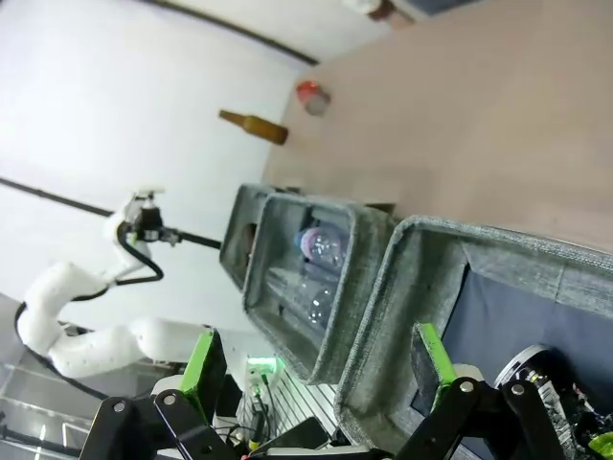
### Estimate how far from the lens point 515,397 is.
Approx. 0.08 m.

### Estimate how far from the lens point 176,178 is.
Approx. 1.37 m.

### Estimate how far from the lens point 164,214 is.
Approx. 1.36 m.

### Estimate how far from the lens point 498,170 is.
Approx. 0.32 m.

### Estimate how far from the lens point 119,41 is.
Approx. 1.21 m.

